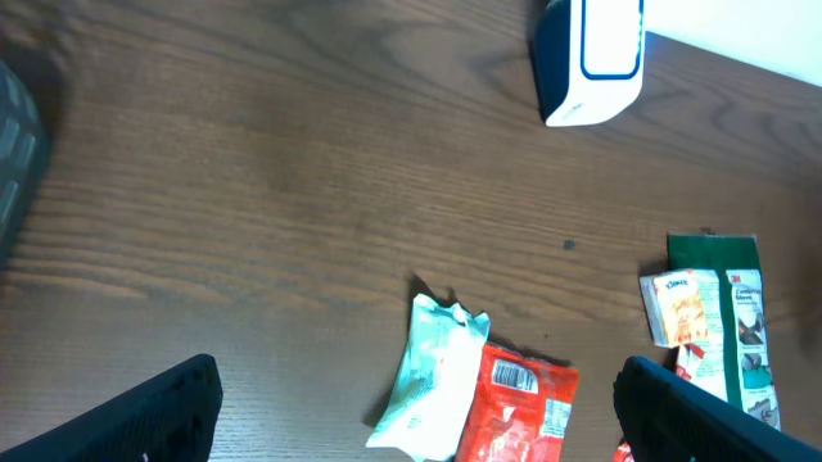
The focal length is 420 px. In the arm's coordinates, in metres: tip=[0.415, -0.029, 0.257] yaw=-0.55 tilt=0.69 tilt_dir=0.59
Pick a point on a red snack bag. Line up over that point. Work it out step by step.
Red snack bag: at (527, 386)
Where the gripper would land: (306, 320)
Offset right in the image: about 0.188 m
Offset up in the image: about -0.058 m
Image right, in the arm's axes = (cos(yaw), sin(yaw)) = (cos(-0.55), sin(-0.55)) = (0.853, -0.523)
Image up, in the arm's axes = (-sin(yaw), cos(yaw)) = (0.523, 0.853)
Move = offset right * image right + offset up * image up = 0.188 * (0.853, -0.523) + (-0.058) * (0.523, 0.853) = (0.130, -0.148) m
Target = tip + move = (0.415, -0.029) + (0.130, -0.148) = (0.545, -0.177) m
Length of the move = sqrt(0.130^2 + (-0.148)^2) = 0.197 m
Lined up before moving (within 0.02 m)? 0.197 >= 0.02, so no
